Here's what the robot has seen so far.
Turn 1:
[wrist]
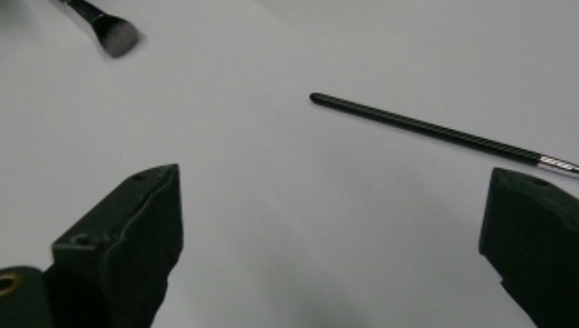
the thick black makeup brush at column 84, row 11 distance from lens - 27.0 centimeters
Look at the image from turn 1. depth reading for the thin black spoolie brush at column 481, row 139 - 18.9 centimeters
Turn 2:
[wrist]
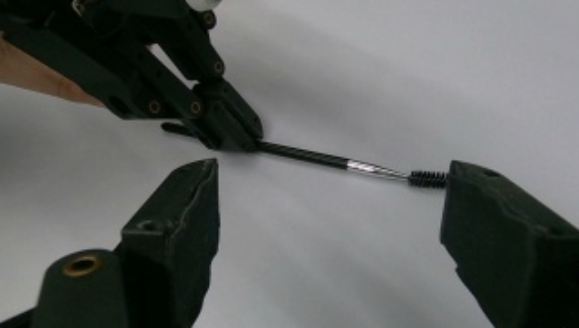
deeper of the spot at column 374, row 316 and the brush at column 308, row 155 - The brush at column 308, row 155
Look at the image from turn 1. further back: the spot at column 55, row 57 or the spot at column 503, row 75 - The spot at column 55, row 57
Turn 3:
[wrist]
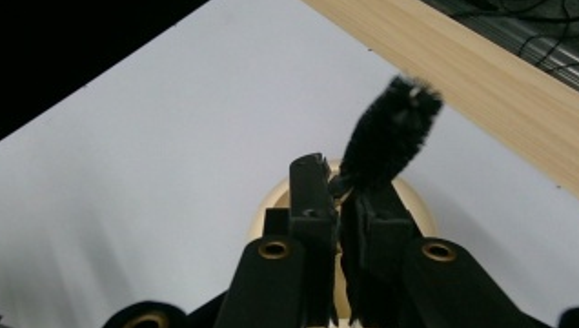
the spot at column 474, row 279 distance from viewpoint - 6.1 centimeters
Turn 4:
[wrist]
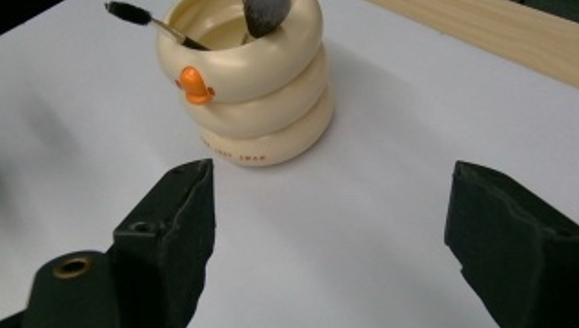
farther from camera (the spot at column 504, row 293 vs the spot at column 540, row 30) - The spot at column 540, row 30
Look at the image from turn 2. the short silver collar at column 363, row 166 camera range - 20.0 centimeters
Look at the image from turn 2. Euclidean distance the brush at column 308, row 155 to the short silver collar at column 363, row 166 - 2.9 centimeters
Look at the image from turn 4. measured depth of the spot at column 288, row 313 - 22.4 centimeters
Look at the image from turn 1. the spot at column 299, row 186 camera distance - 18.7 centimeters
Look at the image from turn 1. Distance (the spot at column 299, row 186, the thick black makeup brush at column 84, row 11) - 20.3 centimeters
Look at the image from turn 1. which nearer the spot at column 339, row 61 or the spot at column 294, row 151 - The spot at column 294, row 151
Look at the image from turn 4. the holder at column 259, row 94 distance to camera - 22.1 centimeters
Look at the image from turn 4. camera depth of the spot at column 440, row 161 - 26.1 centimeters
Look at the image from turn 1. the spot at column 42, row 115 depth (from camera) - 23.3 centimeters
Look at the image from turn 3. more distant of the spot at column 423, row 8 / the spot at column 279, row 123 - The spot at column 423, row 8
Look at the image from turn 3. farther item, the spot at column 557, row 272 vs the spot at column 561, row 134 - The spot at column 561, row 134
